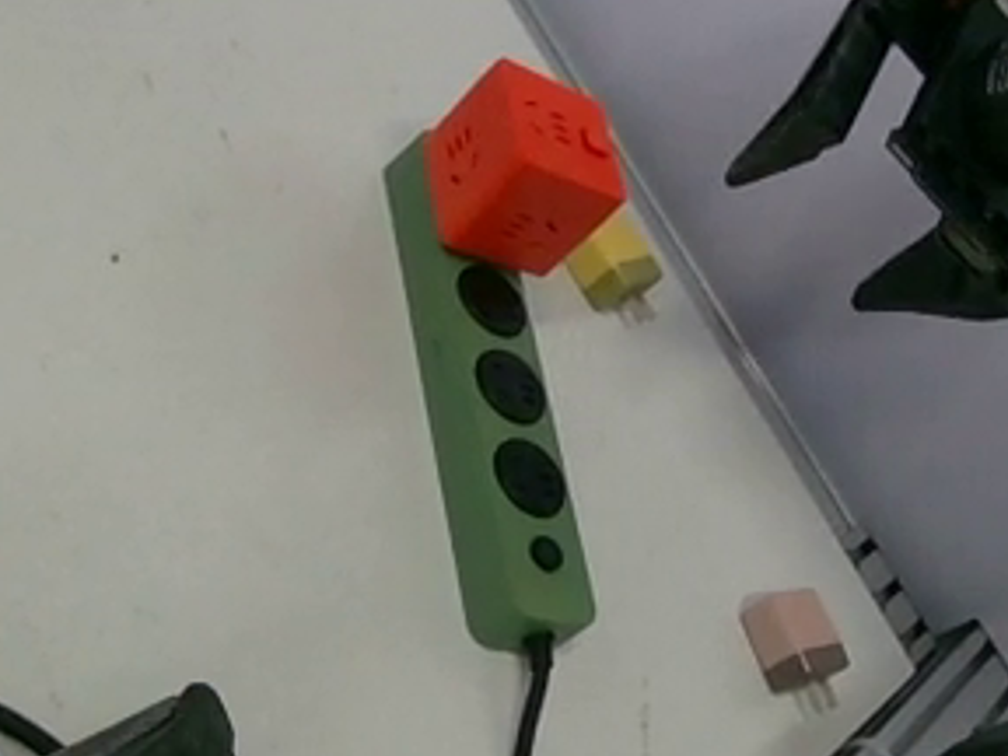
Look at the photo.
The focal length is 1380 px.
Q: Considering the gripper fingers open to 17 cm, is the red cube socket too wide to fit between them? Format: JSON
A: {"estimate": false}
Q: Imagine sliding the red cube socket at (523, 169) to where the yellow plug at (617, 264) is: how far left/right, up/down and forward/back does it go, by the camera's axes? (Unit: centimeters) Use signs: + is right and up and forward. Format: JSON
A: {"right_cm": 3.3, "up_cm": -0.6, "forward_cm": 14.6}
